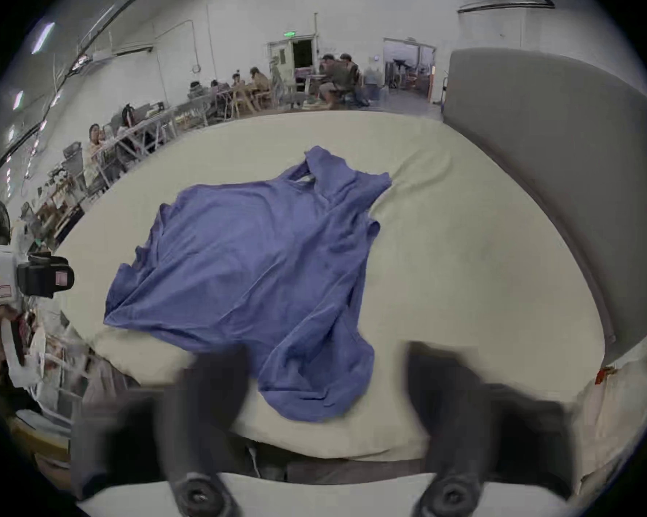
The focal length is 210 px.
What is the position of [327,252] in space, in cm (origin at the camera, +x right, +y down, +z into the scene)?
(0.6, -0.9, 30.0)

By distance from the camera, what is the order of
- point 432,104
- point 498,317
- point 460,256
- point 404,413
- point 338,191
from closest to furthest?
1. point 404,413
2. point 498,317
3. point 460,256
4. point 338,191
5. point 432,104

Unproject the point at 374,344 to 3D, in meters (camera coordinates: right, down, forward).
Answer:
(0.059, 0.101, 0.224)

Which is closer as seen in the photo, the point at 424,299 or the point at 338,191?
the point at 424,299

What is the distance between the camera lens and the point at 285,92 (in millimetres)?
2574

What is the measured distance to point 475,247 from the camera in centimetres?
30.8

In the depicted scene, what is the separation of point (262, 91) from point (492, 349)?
236.59 inches

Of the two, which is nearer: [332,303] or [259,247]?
[332,303]

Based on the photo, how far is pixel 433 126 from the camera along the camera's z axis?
2.868 ft

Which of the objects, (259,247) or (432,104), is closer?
(259,247)

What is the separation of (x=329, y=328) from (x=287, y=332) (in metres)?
0.05

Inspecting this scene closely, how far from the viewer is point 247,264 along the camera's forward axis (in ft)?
0.98

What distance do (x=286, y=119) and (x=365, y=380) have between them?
125.2 cm

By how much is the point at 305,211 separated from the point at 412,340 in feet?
0.89

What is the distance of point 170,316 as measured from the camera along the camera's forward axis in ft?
0.81

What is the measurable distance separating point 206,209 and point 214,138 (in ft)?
2.62

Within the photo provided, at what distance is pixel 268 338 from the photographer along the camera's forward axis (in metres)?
0.23

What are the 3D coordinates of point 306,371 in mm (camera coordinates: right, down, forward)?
(-19, 125, 207)

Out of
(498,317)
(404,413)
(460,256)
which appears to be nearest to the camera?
(404,413)

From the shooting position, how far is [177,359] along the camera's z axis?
0.690 feet

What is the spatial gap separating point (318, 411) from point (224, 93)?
18.098 ft

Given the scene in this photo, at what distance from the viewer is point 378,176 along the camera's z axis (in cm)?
43.7

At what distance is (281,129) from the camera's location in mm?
838
